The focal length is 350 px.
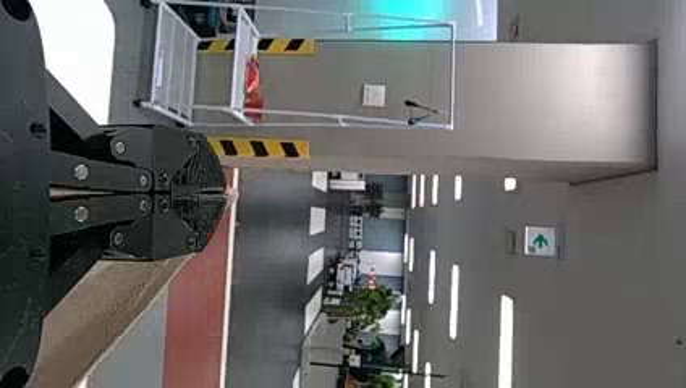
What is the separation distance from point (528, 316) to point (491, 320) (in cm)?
111.1

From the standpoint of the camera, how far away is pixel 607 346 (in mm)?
2182

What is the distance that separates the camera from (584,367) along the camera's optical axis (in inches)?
94.08

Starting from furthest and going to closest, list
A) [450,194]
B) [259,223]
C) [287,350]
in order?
1. [450,194]
2. [287,350]
3. [259,223]

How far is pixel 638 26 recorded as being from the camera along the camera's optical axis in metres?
2.062

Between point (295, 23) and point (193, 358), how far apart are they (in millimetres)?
2370

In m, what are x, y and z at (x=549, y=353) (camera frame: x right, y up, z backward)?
(1.710, -1.336, -2.879)

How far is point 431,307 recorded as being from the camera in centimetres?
848.4

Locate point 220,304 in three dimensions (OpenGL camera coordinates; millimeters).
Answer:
(-1017, -935, -2905)

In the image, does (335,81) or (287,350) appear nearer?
(335,81)

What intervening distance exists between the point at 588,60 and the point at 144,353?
2.953m

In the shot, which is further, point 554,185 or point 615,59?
point 554,185

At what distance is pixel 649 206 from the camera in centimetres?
189.6

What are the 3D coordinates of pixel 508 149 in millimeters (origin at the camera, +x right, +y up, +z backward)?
(913, 238, -1925)

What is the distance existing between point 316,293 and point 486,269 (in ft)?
13.729

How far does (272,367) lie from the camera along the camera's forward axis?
14.829 ft

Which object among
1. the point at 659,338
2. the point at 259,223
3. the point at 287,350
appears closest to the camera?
the point at 659,338

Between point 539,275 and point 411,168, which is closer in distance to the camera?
point 411,168

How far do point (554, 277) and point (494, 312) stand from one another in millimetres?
1534

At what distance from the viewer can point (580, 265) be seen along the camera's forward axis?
2518mm

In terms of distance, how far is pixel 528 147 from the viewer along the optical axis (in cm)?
191.5

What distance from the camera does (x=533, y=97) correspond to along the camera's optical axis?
193.2cm

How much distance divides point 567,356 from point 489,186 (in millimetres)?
2450
